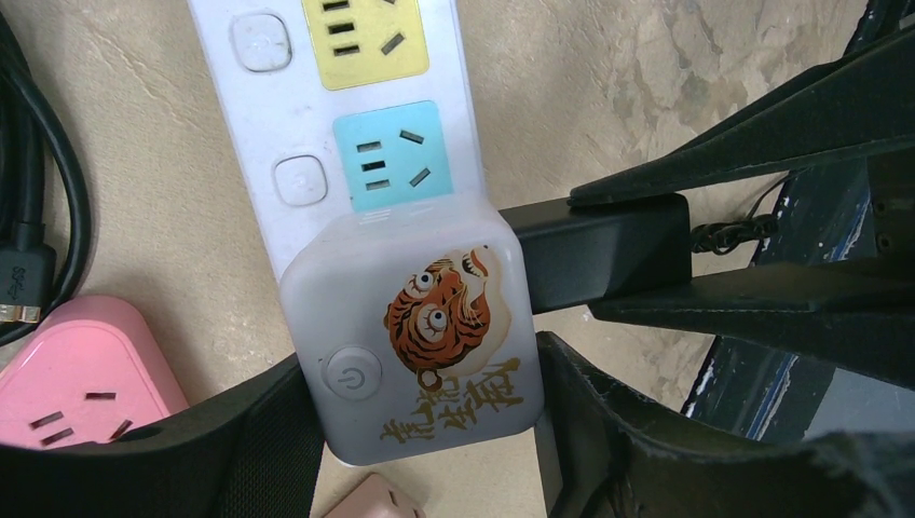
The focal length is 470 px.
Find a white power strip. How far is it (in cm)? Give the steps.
Position in the image: (290, 99)
Edge pixels: (233, 139), (465, 66)
Size in pixels = √((465 − 233)² + (139 − 66)²) = 243 px
Actual size ≈ 7.6 cm
Distance from the camera = focal length × actual size / size in pixels = 470 × 7.6 / 243 = 14.7 cm
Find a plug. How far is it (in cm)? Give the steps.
Position in the image: (27, 256)
Edge pixels: (28, 223), (28, 323)
Size in pixels = 323 − 223 = 100 px
Actual size ≈ 3.3 cm
Distance from the camera = focal length × actual size / size in pixels = 470 × 3.3 / 100 = 15.5 cm
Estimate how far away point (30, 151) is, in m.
0.143
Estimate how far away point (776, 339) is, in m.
0.100
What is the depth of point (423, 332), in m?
0.105
